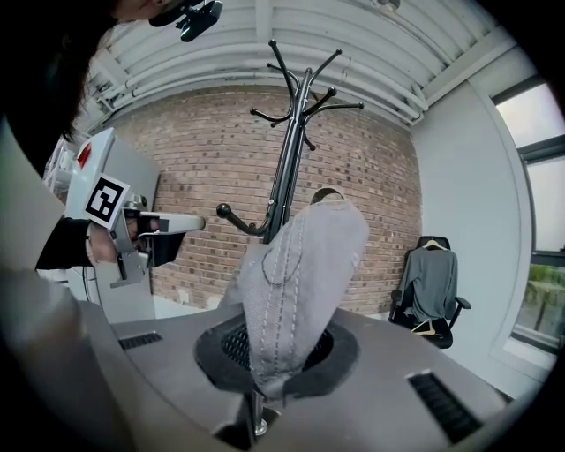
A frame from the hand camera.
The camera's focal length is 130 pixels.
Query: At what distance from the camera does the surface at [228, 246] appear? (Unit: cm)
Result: 93.8
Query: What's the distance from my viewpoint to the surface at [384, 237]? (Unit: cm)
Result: 103.2
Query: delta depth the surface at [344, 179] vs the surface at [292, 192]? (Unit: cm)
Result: 70.0
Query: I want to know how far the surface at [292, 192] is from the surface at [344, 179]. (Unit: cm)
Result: 91.9
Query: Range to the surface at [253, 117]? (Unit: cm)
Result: 93.6
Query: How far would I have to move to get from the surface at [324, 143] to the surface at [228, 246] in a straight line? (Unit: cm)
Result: 114.5
